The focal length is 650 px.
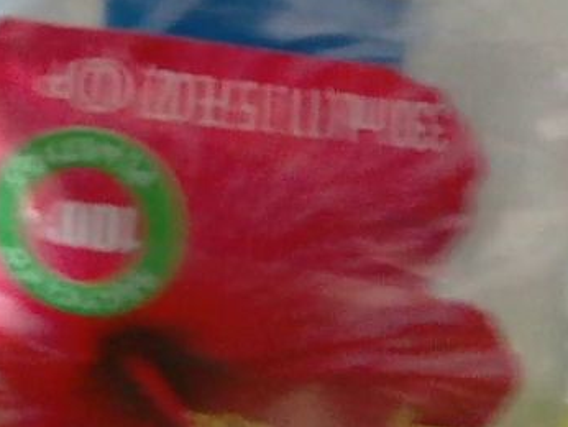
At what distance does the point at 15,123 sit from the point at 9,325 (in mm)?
16

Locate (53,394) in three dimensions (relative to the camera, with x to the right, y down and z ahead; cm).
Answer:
(-1.9, 1.5, 5.1)

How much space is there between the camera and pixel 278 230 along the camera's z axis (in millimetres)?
53

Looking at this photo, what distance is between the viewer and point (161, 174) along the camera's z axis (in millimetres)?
49

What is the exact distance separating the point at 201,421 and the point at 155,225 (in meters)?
0.017

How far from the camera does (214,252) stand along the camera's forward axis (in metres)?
0.052

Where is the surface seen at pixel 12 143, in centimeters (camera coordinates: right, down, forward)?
(-2.0, -0.5, 4.6)

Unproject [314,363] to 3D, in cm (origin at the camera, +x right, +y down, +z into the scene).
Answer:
(0.2, 1.2, 5.6)

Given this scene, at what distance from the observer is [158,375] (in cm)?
5.3

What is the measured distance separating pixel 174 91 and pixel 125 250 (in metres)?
0.013

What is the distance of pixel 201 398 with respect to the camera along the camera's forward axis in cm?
5.4

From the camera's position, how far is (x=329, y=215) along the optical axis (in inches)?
2.11

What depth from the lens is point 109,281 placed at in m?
0.050

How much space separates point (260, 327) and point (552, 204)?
0.209 feet

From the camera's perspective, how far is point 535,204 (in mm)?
101

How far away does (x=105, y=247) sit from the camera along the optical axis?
4.9 cm
